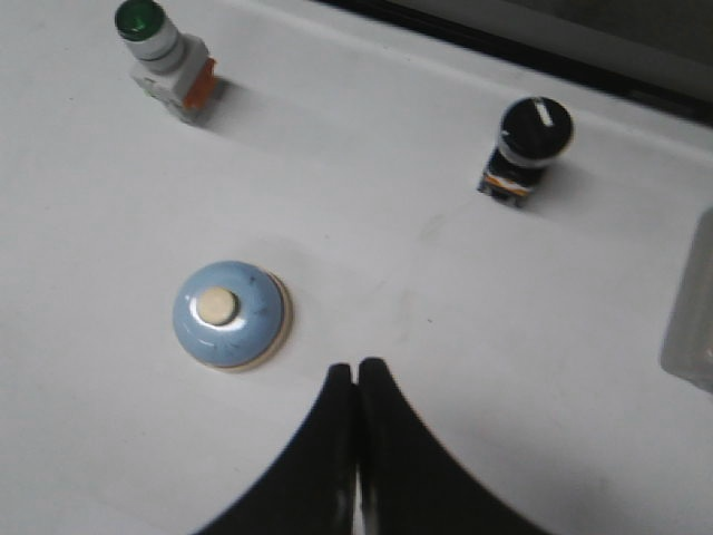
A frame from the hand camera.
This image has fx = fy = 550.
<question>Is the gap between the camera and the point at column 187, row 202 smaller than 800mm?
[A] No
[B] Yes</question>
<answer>[B] Yes</answer>
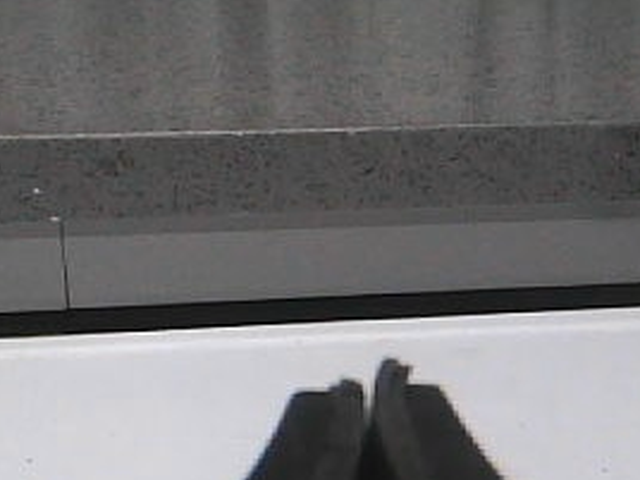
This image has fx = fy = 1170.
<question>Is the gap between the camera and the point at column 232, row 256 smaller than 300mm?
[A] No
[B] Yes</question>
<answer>[A] No</answer>
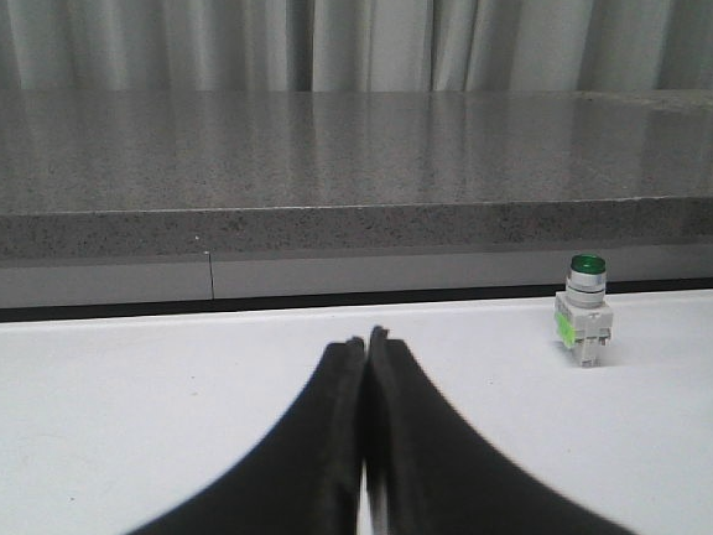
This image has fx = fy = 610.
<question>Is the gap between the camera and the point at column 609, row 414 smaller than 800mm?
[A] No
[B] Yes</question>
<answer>[B] Yes</answer>
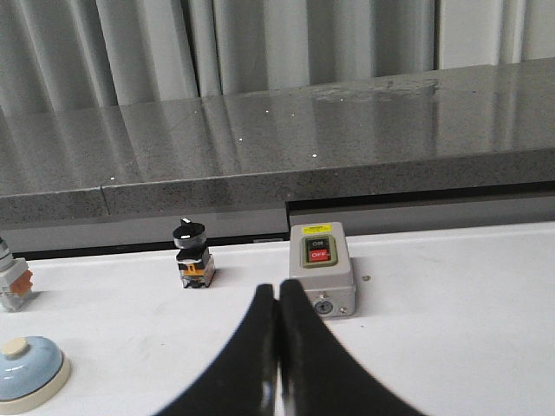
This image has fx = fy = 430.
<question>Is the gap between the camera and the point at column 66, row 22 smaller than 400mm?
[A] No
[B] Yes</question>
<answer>[A] No</answer>
